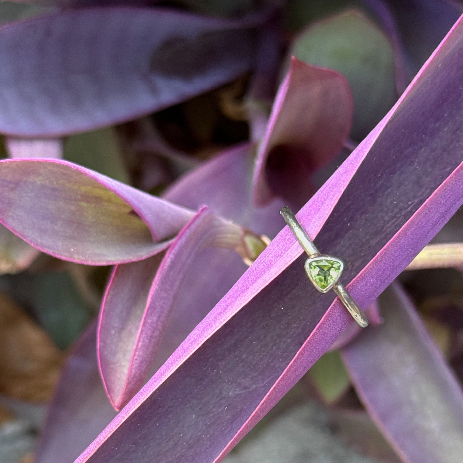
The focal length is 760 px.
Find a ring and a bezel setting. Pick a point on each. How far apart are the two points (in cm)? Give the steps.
Ring: pixel (323, 268), depth ≈ 10.8 cm
Bezel setting: pixel (321, 259), depth ≈ 10.7 cm
Difference across the image ≈ 0.1 cm
Depth difference = 10.8 − 10.7 = 0.1 cm
Straight-line distance = √(difference across the image² + depth difference²) = √(0.1² + 0.1²) = 0.1 cm
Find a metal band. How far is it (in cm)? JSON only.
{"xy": [316, 253], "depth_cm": 10.8}
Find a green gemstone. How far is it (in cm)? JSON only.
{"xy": [324, 272], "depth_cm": 10.8}
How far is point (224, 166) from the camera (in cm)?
16.1
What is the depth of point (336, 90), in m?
0.14
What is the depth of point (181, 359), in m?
0.11
